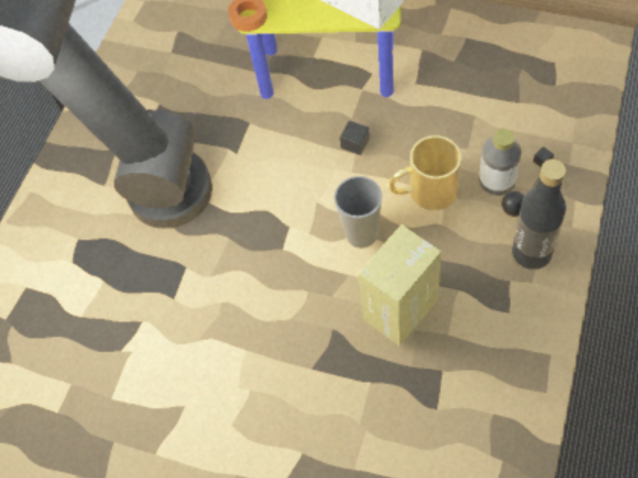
<question>Depth ordering question: the cup at [359, 202] in front of the box at [400, 284] relative to the camera?</question>
<answer>nope</answer>
<question>Tell me the distance between the camera and the block at [354, 137]. (in feet)</question>
<answer>4.6 ft</answer>
<question>Depth to point [429, 202], please. (in feet)</question>
<answer>4.4 ft</answer>
<question>I want to know how far the box at [400, 284] is from the block at [354, 137]. (in feet)</question>
<answer>1.1 ft</answer>
<question>Can you tell how far point [145, 122] is from the camera? (in feet)</question>
<answer>4.1 ft</answer>
<question>What depth does the camera see point [251, 43] at? (in feet)</question>
<answer>4.5 ft</answer>
